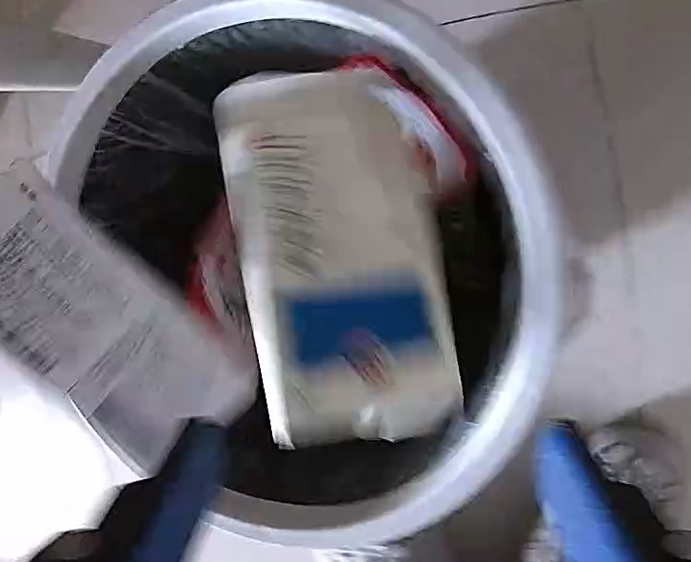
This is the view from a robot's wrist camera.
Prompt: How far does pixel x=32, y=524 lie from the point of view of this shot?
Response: 742 millimeters.

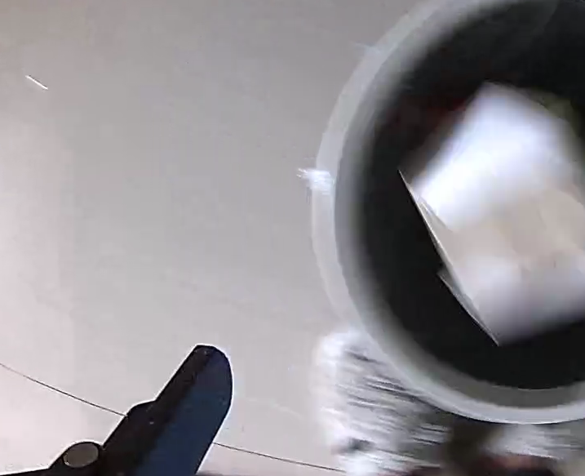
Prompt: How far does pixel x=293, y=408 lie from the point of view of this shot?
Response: 596 millimeters.

